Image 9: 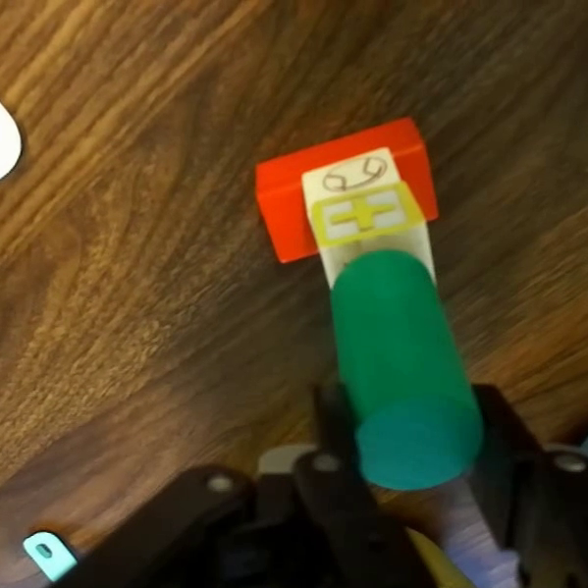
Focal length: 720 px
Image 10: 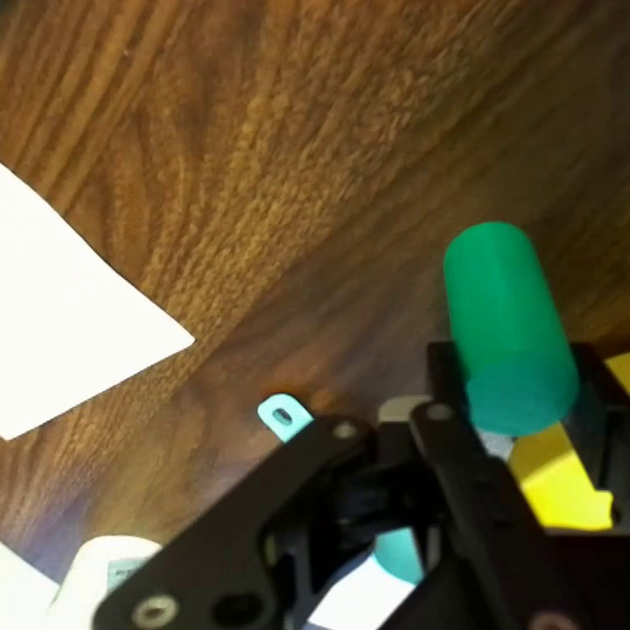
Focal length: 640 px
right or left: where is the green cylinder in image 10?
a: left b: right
b
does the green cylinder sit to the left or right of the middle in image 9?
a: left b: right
b
